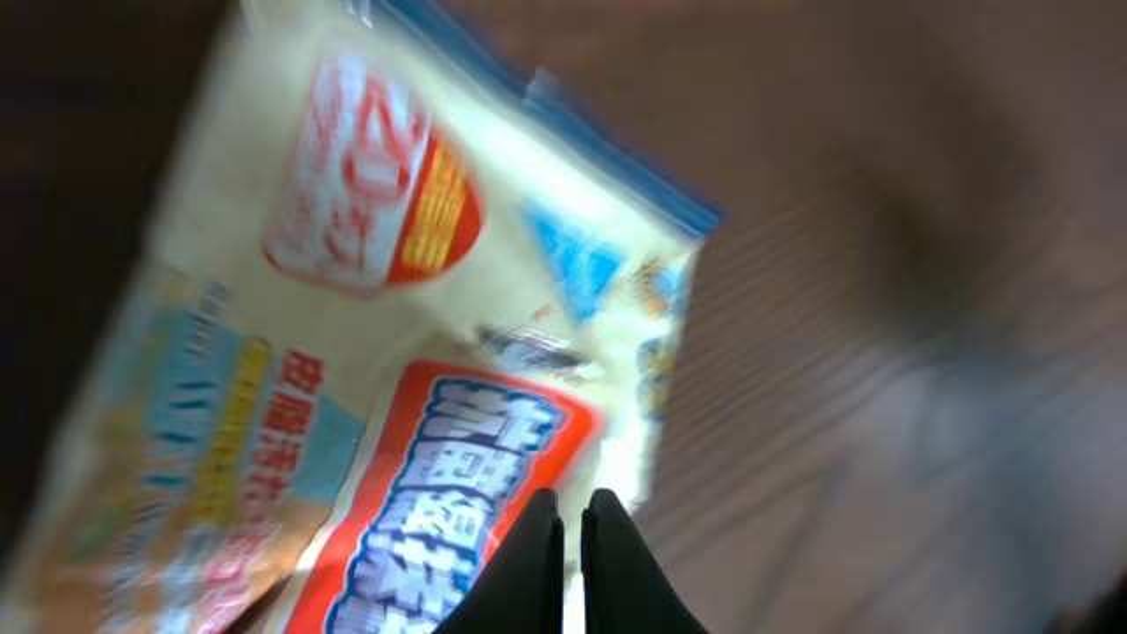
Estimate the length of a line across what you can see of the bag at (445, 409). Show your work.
Real size ≈ 13.9 cm
Opposite edges: (133, 283), (644, 490)
Size in pixels = √((644 - 133)² + (490 - 283)²) = 551 px
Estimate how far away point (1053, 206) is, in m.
0.310
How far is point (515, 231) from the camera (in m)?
0.150
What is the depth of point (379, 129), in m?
0.133
